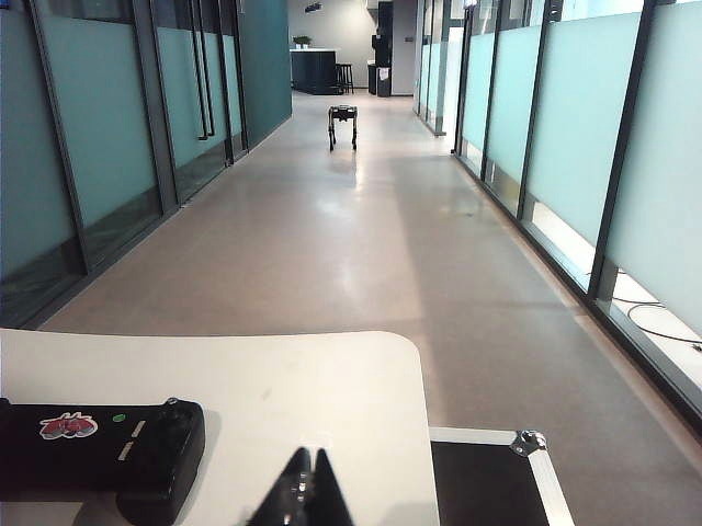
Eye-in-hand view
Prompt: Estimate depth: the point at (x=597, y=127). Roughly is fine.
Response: Seen from the camera, the point at (x=597, y=127) lies at a depth of 211 cm.

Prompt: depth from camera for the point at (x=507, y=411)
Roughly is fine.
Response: Along the camera's viewing axis, the point at (x=507, y=411) is 151 cm out.

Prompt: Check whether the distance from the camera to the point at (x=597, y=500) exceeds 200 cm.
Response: no

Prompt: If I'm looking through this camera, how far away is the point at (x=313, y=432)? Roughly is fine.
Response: The point at (x=313, y=432) has a depth from the camera of 45 cm.

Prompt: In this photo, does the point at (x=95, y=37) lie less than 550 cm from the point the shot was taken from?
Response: yes

